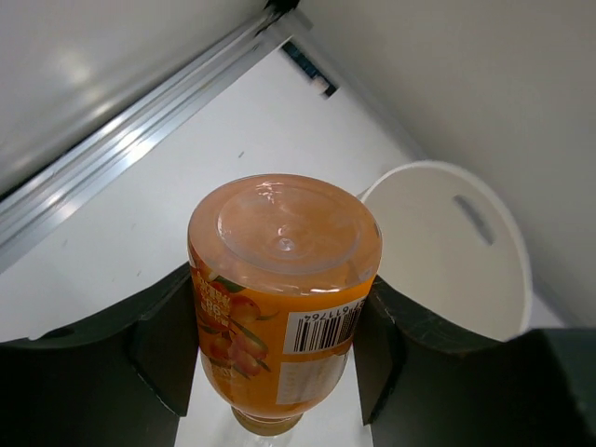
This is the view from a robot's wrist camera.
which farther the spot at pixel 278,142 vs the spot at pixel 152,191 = spot at pixel 278,142
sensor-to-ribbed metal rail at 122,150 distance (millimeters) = 477
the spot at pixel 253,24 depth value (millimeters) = 586
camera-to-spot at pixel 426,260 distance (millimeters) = 424
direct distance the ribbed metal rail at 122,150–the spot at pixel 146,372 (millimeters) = 455
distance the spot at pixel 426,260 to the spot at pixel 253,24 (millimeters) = 455
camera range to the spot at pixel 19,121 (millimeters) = 354
